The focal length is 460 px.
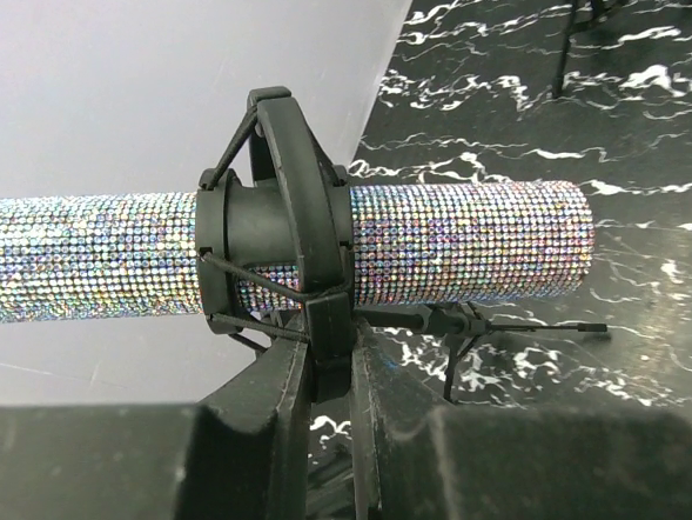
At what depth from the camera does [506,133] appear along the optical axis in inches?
21.71

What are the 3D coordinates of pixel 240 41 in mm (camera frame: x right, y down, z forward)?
(-122, -251, 531)

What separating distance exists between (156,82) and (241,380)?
1.517 ft

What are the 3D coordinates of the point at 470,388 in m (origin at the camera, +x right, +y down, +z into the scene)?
(0.129, 0.133, 0.475)

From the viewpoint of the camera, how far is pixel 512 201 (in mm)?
141

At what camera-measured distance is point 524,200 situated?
0.141 metres

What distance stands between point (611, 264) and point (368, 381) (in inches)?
16.83

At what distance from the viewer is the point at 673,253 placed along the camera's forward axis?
1.348 feet

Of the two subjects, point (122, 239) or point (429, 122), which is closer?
point (122, 239)

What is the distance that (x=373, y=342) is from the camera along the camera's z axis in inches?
4.58

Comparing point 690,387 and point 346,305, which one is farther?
point 690,387

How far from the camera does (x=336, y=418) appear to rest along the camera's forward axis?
55.7 centimetres

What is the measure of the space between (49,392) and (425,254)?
45.4 centimetres

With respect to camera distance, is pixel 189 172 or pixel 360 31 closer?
pixel 189 172

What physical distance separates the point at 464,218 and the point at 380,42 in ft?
2.145

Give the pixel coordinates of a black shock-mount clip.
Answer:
(288, 219)

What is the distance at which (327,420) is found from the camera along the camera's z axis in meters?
0.562

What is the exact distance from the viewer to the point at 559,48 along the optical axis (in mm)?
548

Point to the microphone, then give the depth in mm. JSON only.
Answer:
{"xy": [463, 244], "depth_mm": 135}
